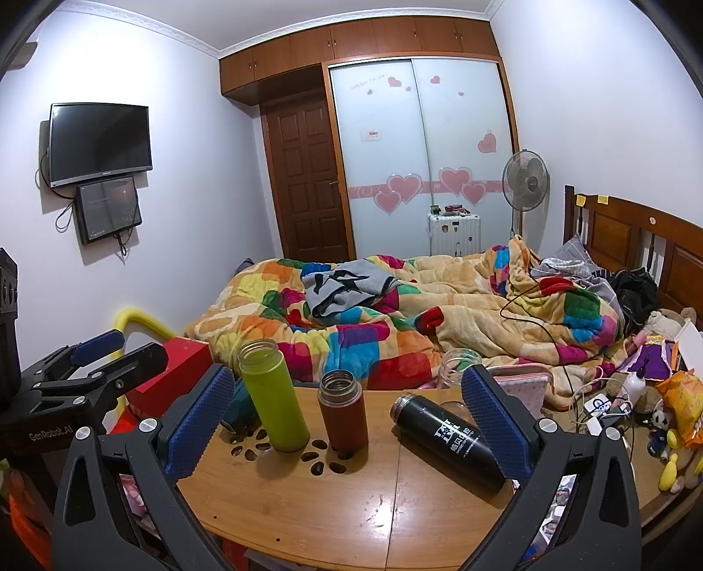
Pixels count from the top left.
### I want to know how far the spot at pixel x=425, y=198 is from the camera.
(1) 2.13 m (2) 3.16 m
1

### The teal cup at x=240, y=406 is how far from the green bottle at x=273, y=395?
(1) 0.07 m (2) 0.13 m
2

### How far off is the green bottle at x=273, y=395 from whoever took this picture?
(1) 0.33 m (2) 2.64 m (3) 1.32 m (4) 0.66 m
1

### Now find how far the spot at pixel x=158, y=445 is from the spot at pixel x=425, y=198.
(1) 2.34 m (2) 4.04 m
1

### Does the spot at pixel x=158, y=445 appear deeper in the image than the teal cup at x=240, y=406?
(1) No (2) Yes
1

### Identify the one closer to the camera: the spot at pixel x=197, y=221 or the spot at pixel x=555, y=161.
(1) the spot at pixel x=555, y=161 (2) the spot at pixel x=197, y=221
1

